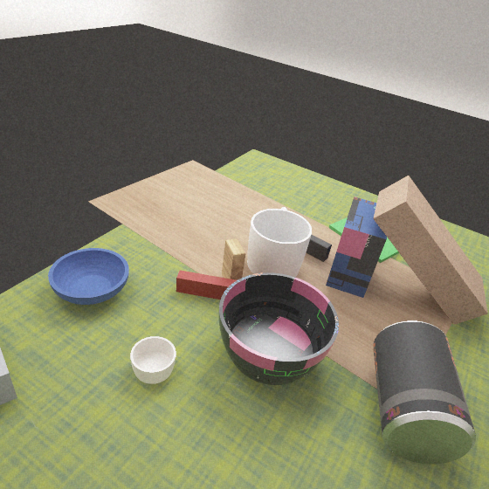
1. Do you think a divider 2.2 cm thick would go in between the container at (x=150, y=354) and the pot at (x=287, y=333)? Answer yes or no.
Yes
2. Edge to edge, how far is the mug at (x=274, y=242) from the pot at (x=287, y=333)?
Roughly 4.7 cm
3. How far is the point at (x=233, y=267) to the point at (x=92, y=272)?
Roughly 17.4 cm
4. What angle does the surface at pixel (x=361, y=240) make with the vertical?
Roughly 0 deg
